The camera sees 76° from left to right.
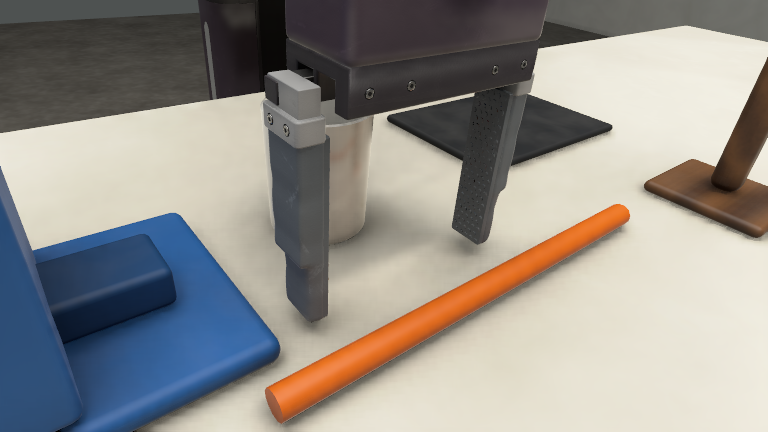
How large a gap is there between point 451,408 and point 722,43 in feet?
3.609

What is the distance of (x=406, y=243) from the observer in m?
0.326

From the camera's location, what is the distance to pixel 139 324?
231 mm

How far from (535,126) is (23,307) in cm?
45.5

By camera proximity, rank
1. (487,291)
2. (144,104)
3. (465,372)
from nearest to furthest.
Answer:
(465,372) < (487,291) < (144,104)

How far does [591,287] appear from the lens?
0.300m

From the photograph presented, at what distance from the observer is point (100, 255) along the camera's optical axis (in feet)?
0.777

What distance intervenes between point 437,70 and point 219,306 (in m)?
0.152

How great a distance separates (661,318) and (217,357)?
0.784 ft

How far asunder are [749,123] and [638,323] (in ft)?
0.679

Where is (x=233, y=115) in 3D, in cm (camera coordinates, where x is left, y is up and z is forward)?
(15.0, 10.0, 49.3)

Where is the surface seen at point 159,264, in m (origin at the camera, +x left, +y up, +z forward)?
(0.106, -0.023, 0.234)

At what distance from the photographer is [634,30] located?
202.37 inches

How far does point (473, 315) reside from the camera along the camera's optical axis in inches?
10.71

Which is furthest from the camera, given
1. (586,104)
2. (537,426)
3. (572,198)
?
(586,104)

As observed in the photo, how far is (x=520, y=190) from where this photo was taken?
40.0cm

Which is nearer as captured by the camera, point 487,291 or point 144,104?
point 487,291

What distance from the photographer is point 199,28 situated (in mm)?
4366

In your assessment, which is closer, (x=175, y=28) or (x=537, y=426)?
(x=537, y=426)

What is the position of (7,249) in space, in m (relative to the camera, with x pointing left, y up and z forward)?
(0.108, -0.010, 0.143)

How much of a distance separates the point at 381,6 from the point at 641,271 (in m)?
0.247

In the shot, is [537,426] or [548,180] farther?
[548,180]

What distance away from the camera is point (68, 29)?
402.3 centimetres
